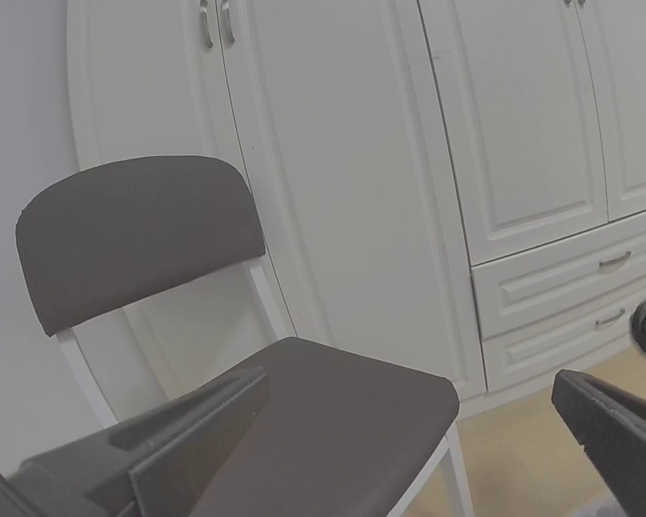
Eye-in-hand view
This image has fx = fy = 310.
The depth of the point at 269,348 is 22 inches.
The distance between the lens and the point at 482,239 is 24 inches.
The estimated depth of the point at 214,25 from the camera is 21 inches.
A straight line from the point at 269,348 to the point at 412,97 would be 21 inches long.
Seen from the camera, the point at 232,357 lies at a depth of 28 inches.
The point at 573,226 has a depth from the camera of 23 inches.
The range from the camera to the point at 449,105 is 21 inches.
